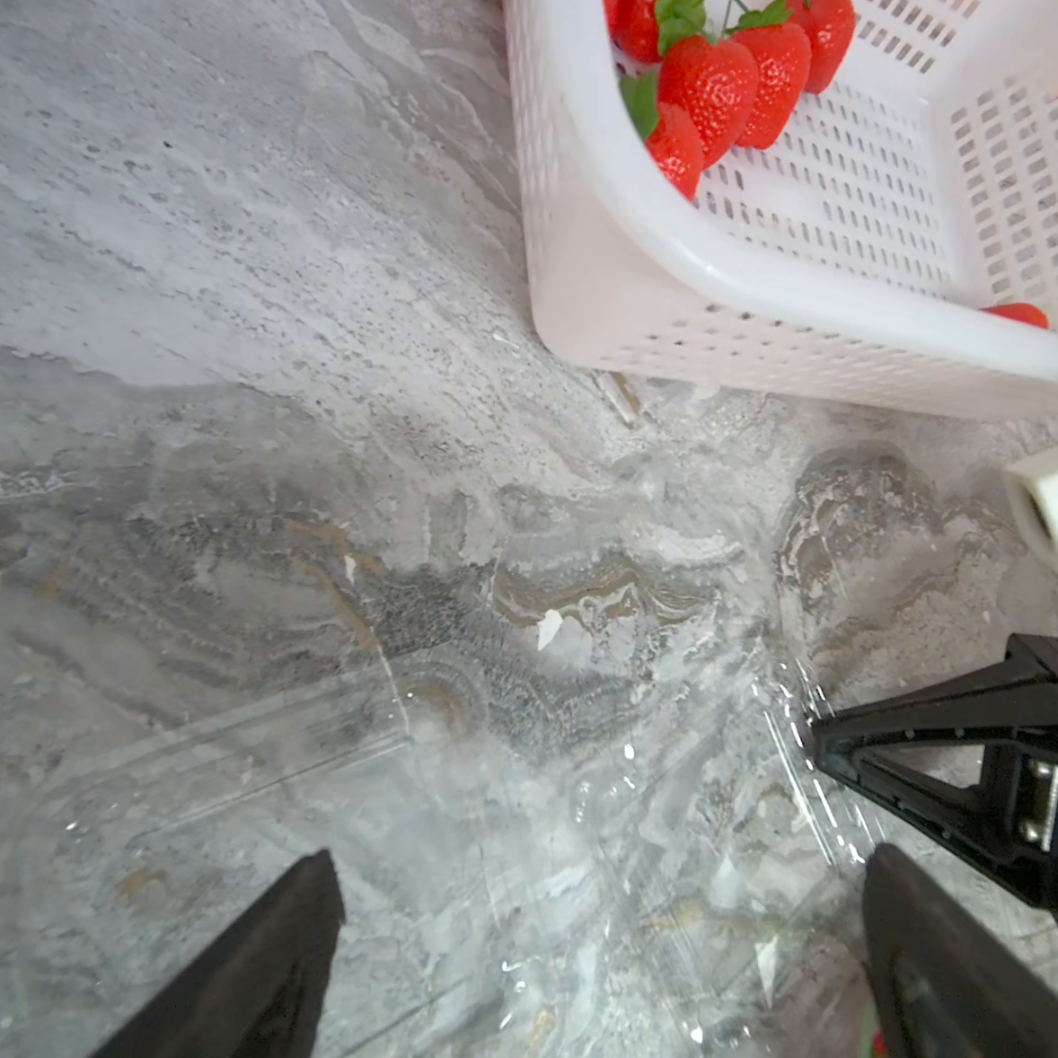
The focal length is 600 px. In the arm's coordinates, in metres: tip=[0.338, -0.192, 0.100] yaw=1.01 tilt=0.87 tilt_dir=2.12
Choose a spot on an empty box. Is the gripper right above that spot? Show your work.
Empty box: pixel (500, 820)
Where the gripper would land: (456, 807)
Error right in the image ≈ 0.013 m
Error up in the image ≈ -0.004 m
Image right, in the arm's axes = (cos(yaw), sin(yaw)) = (cos(1.01), sin(1.01)) = (0.532, 0.847)
Image up, in the arm's axes = (-sin(yaw), cos(yaw)) = (-0.847, 0.532)
Move = error right × image right + error up × image up = 0.013 × (0.532, 0.847) + (-0.004) × (-0.847, 0.532) = (0.010, 0.009) m
Target = tip + move = (0.338, -0.192) + (0.010, 0.009) = (0.348, -0.183) m
Length of the move = √(0.010² + 0.009²) = 0.013 m
Lined up (within 0.02 m)? 0.013 < 0.02, so yes
